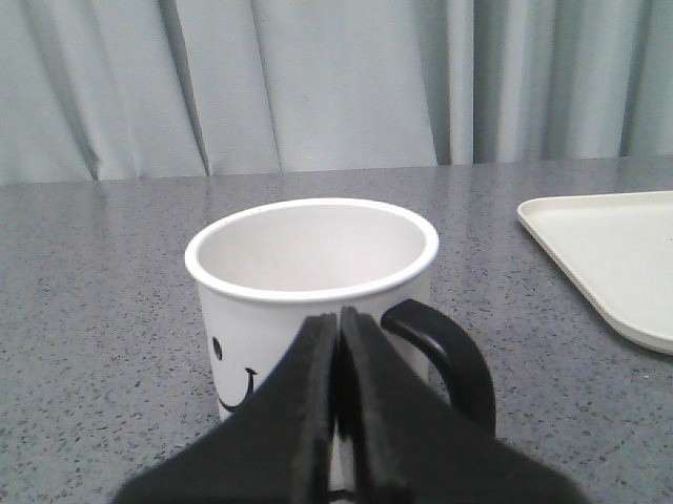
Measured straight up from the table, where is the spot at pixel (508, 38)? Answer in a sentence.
Relative to the table, the height of the spot at pixel (508, 38) is 13.7 cm.
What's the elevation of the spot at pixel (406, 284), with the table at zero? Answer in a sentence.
The spot at pixel (406, 284) is 8.1 cm above the table.
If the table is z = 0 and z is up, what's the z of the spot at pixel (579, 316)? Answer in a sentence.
Measured up from the table, the spot at pixel (579, 316) is at 0.0 cm.
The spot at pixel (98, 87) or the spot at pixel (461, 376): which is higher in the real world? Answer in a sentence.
The one that's higher is the spot at pixel (98, 87).
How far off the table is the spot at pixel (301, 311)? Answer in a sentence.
Measured up from the table, the spot at pixel (301, 311) is at 8.2 cm.
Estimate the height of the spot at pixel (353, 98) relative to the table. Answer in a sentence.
The spot at pixel (353, 98) is 8.2 cm above the table.
